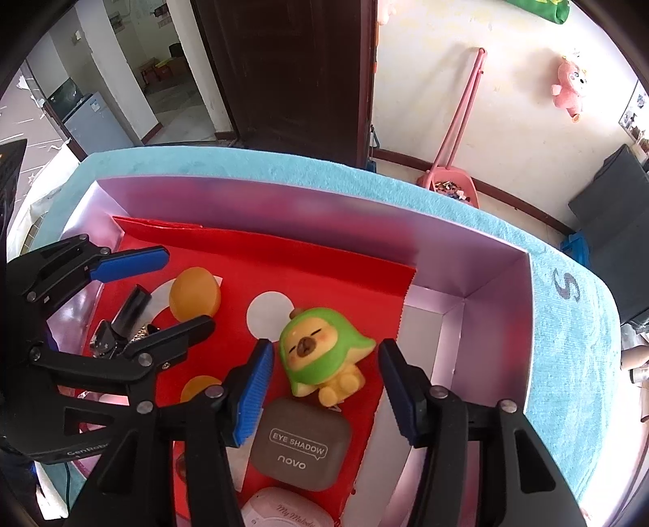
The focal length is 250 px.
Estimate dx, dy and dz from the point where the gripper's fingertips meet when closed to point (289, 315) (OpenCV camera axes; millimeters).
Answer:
(-23, -16, 18)

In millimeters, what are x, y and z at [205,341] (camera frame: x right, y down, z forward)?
(-78, 40, 147)

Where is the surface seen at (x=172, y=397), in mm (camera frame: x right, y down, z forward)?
(-104, 80, 134)

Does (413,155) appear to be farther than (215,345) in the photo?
Yes

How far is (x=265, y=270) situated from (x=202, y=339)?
59 millimetres

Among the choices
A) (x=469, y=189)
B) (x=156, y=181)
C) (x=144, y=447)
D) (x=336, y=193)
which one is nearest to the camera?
(x=144, y=447)

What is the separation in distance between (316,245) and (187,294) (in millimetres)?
88

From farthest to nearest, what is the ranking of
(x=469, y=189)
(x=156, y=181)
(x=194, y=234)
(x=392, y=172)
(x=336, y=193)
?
(x=392, y=172) → (x=469, y=189) → (x=194, y=234) → (x=156, y=181) → (x=336, y=193)

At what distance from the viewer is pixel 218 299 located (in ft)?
0.471

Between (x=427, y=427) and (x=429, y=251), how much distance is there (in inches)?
3.17

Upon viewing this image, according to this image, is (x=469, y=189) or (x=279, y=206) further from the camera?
(x=469, y=189)

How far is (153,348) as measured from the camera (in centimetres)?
9.3

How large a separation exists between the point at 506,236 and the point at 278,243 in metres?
0.179

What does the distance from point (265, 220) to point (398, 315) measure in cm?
9.2

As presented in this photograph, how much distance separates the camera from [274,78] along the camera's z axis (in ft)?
2.217

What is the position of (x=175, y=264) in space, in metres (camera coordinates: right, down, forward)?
(-0.115, -0.013, 0.168)

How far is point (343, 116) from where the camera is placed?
2.300 feet

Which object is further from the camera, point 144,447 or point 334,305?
point 334,305

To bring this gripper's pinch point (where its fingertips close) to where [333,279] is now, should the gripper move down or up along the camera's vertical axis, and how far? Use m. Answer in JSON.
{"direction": "up", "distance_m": 0.037}

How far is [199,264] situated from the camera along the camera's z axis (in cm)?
16.5

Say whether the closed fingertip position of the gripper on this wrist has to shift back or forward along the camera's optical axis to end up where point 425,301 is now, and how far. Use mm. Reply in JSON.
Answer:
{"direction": "forward", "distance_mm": 19}

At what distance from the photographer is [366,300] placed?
144 millimetres

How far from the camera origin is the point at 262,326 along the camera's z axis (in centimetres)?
14.8

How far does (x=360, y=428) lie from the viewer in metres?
0.120

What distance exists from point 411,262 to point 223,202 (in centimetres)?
10.7

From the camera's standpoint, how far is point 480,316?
12.0 cm

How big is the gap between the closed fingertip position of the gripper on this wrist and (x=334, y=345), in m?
0.026
